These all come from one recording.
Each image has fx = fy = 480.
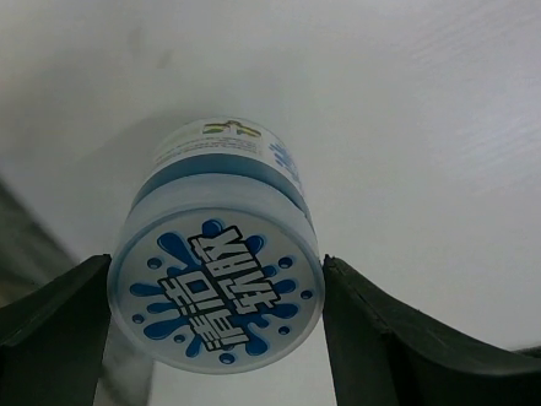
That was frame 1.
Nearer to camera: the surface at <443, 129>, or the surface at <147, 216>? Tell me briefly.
Looks like the surface at <147, 216>.
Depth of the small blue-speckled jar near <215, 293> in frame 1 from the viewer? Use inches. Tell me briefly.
5.4 inches.
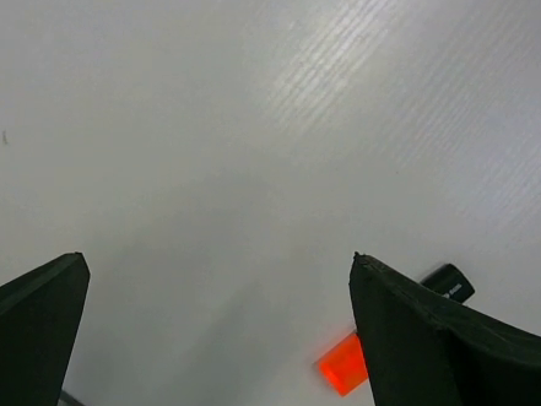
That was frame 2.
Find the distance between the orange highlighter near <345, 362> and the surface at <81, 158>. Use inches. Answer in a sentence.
It comes to 8.1 inches.
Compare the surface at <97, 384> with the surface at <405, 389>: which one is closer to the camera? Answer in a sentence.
That would be the surface at <405, 389>.
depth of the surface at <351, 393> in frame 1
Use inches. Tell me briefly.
Maybe 4.3 inches.
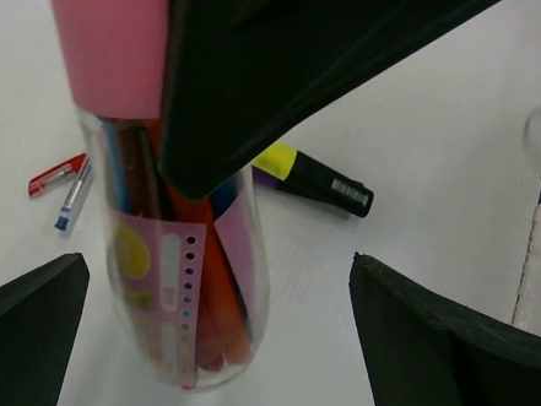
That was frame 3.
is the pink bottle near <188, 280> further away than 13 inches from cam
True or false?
False
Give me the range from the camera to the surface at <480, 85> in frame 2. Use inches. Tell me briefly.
11.5 inches.
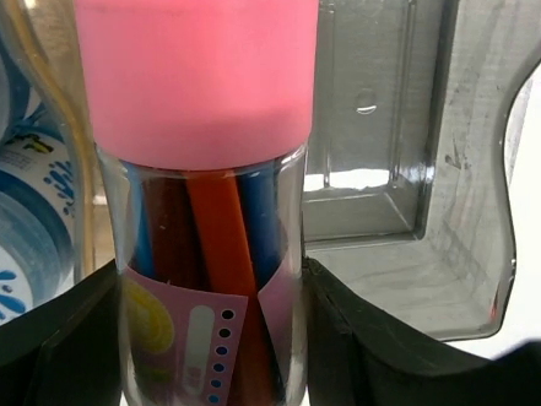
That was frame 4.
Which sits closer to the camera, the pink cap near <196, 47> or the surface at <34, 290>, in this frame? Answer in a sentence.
The closer one is the pink cap near <196, 47>.
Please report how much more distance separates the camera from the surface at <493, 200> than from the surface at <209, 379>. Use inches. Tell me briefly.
Just about 3.1 inches.
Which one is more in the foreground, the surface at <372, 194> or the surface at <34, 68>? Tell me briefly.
Closer: the surface at <34, 68>
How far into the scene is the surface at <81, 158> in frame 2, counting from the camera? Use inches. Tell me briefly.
11.5 inches.
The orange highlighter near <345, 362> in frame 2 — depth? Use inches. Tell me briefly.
Maybe 11.7 inches.
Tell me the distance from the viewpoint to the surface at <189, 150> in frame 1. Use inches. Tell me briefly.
Around 6.2 inches.
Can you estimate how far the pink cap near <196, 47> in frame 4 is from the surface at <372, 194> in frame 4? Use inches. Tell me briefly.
Looks like 6.4 inches.
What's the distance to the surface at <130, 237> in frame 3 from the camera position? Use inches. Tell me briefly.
Estimated at 4.8 inches.
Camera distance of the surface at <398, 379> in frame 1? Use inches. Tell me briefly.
Around 3.1 inches.
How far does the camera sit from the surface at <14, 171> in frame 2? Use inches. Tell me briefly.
11.5 inches.
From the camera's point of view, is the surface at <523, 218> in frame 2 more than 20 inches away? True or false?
False
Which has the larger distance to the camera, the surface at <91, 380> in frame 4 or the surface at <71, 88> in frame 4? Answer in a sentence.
The surface at <71, 88> in frame 4 lies farther out.
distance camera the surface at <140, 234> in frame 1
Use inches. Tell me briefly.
5.0 inches or so.
